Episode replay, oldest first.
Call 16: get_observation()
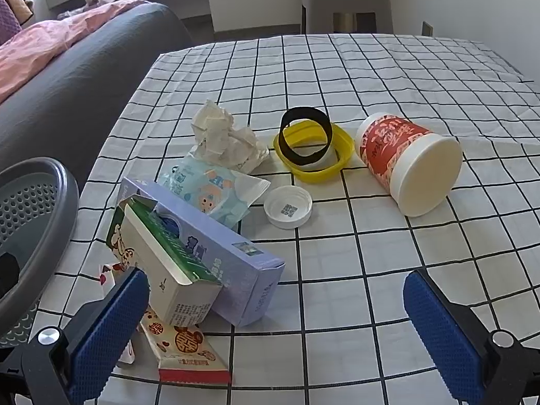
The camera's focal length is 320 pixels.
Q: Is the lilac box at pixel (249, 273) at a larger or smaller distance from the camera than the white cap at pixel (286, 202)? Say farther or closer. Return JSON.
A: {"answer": "closer"}
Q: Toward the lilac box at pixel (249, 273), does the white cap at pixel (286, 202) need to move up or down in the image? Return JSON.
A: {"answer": "down"}
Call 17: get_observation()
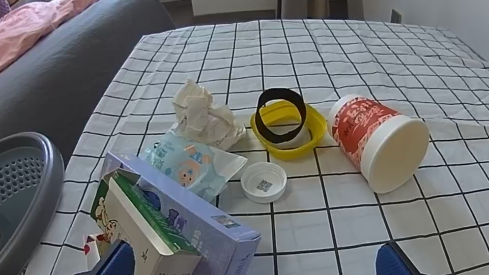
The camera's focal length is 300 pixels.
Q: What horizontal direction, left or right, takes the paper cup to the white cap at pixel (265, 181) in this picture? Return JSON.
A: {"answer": "left"}
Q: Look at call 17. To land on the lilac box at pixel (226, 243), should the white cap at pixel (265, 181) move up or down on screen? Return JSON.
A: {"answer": "down"}
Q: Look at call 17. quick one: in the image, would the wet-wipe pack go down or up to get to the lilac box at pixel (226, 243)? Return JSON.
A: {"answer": "down"}
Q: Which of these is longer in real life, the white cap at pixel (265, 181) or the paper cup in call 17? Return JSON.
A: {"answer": "paper cup"}
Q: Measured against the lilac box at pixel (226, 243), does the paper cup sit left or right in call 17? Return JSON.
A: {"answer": "right"}
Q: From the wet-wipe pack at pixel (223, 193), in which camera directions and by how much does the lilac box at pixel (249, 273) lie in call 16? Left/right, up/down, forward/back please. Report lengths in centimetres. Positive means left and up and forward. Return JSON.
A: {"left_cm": -2.7, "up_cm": -4.3, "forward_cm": -7.4}
